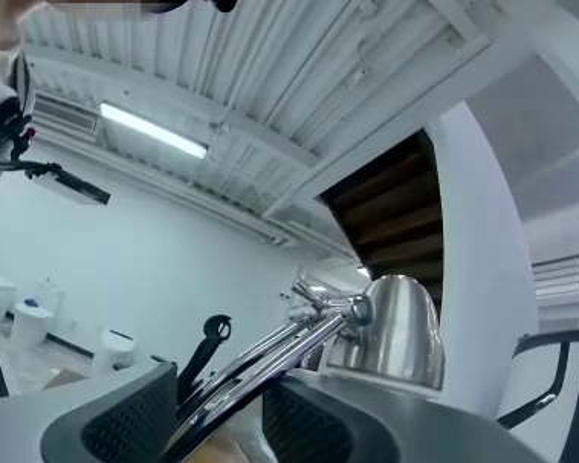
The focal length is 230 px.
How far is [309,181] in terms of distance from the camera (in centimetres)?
221.4

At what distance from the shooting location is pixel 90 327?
1825mm

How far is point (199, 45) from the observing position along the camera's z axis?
4.504ft

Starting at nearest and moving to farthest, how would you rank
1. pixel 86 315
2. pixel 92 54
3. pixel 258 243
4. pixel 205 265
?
pixel 92 54, pixel 86 315, pixel 205 265, pixel 258 243

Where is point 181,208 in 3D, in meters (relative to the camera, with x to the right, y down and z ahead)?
(-1.402, -0.323, 2.806)

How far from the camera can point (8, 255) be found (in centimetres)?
138.7

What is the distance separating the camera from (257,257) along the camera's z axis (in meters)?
3.255

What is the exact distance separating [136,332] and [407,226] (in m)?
3.016

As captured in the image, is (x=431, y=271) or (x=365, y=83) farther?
(x=431, y=271)

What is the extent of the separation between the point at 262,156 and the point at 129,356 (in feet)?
8.004

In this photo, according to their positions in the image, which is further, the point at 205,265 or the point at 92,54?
the point at 205,265

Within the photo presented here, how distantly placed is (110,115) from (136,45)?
707 mm

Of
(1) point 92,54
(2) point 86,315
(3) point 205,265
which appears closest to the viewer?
(1) point 92,54

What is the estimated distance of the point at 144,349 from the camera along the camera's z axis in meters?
2.133

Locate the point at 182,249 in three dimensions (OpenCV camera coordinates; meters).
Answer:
(-1.332, 0.224, 2.690)

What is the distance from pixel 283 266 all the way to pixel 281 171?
149.1 centimetres

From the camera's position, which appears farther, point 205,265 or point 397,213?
point 205,265

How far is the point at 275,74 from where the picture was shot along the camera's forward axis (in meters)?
1.562

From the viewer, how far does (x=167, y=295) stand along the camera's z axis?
8.015 ft

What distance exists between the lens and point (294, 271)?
3.529 meters

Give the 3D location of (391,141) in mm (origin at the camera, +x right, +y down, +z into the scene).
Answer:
(730, -621, 1610)

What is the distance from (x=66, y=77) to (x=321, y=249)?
12.880ft

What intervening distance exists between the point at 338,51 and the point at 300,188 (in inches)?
49.48
